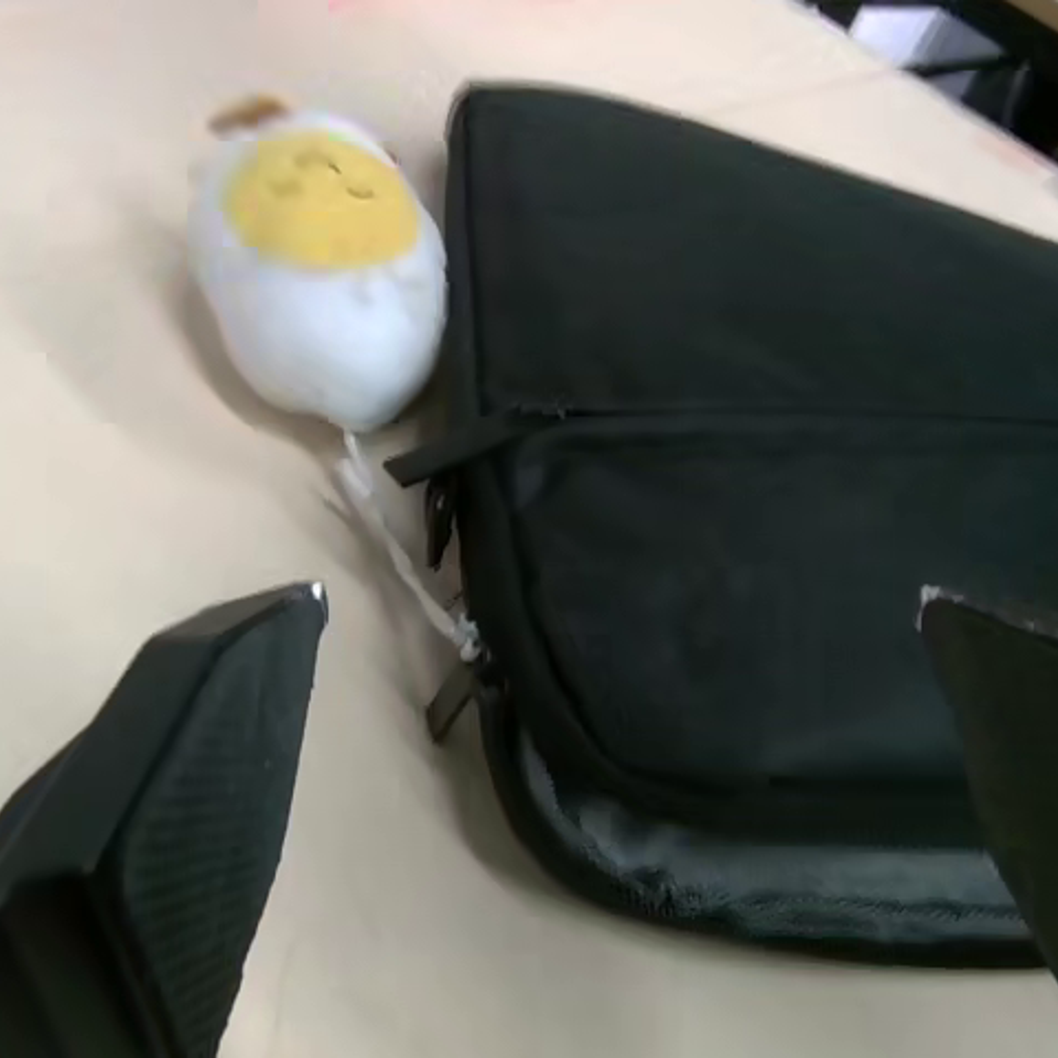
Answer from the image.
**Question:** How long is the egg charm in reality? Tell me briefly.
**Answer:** 9.2 centimeters end to end.

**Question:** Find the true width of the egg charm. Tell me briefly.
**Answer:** 6.2 centimeters, roughly.

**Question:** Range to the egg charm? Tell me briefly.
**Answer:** It's roughly 21.5 centimeters from the lens.

